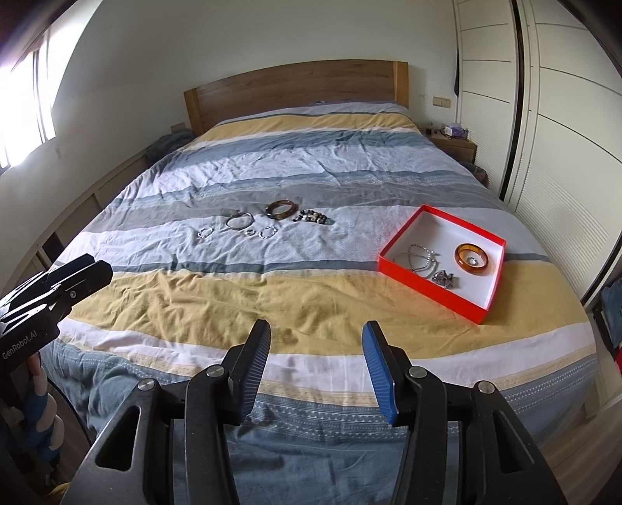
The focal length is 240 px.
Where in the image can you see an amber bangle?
[472,259]

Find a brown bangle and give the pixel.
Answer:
[280, 208]

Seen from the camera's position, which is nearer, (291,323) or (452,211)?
(291,323)

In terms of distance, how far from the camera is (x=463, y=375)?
24.7 cm

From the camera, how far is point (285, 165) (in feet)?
2.757

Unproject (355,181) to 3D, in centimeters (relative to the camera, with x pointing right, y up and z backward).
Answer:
(11.6, 24.4, -67.0)

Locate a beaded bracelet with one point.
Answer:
(313,217)

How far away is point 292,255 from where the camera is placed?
457mm

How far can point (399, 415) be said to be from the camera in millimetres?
60

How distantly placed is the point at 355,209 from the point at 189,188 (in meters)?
0.648

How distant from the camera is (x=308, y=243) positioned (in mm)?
476

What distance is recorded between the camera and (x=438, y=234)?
458mm

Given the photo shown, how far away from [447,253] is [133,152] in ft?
7.544

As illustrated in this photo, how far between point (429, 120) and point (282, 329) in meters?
2.109

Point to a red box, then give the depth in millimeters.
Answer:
(427, 289), 347 millimeters

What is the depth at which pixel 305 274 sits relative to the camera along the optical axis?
1.369 feet

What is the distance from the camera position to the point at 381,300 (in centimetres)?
36.4

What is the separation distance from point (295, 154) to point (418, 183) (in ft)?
1.738

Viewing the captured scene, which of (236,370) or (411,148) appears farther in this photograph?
(411,148)

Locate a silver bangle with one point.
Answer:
(238, 221)

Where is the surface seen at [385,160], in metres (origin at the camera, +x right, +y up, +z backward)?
(0.261, 0.395, -0.819)

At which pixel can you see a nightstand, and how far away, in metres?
(453, 145), 1.408 metres

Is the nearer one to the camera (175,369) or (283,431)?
(283,431)
